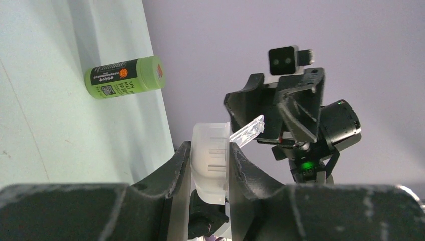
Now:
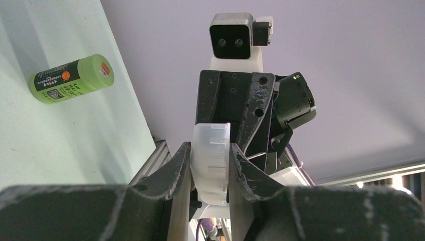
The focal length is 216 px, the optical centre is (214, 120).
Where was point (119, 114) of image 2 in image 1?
[149, 118]
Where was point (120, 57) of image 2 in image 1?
hidden
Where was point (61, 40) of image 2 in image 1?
[112, 40]
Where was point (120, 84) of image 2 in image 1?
hidden
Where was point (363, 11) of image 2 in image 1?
[396, 44]
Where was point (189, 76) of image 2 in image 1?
[217, 89]
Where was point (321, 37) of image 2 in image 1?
[352, 65]
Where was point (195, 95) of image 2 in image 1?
[220, 108]
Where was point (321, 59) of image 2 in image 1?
[350, 86]
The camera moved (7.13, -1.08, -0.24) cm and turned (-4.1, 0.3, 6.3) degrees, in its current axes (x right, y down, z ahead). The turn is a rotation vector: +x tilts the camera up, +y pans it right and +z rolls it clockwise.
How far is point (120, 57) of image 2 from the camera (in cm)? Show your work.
Same point in image 1: hidden, so can't triangulate
Estimated depth ≈ 60.2 cm
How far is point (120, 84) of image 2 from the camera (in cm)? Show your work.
Same point in image 1: hidden, so can't triangulate
Estimated depth ≈ 56.9 cm
